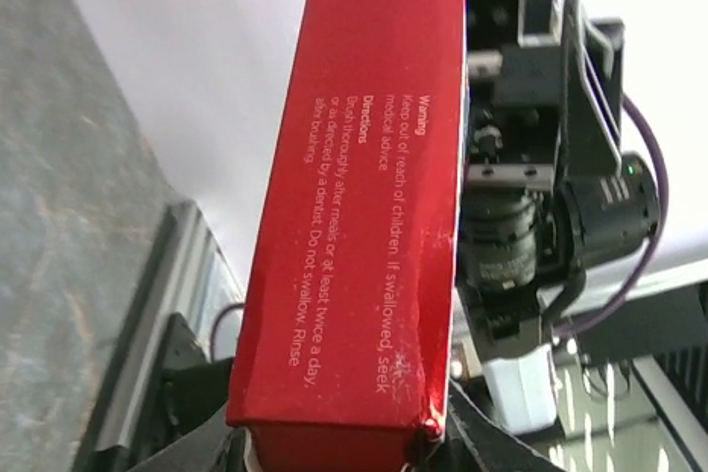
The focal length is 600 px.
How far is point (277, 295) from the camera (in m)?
0.111
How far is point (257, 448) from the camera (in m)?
0.102
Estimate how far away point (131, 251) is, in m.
0.525
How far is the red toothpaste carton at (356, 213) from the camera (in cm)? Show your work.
Actual size: about 3.8 cm
Edges: (264, 208), (455, 220)
Size in the image = sqrt((455 - 264)^2 + (220 - 208)^2) = 191 px
Depth = focal length * actual size / size in the image = 600 * 3.8 / 191 = 11.9 cm
